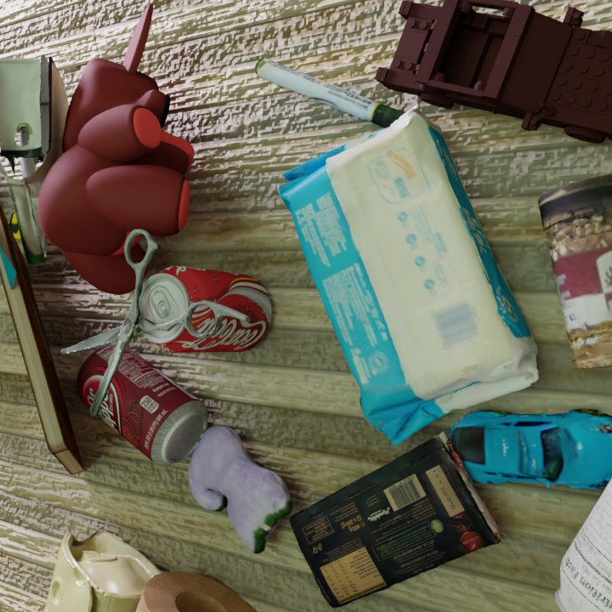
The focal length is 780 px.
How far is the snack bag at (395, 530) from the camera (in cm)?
53.9
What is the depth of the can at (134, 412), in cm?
66.4
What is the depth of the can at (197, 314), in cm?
60.0
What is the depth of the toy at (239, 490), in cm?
61.9
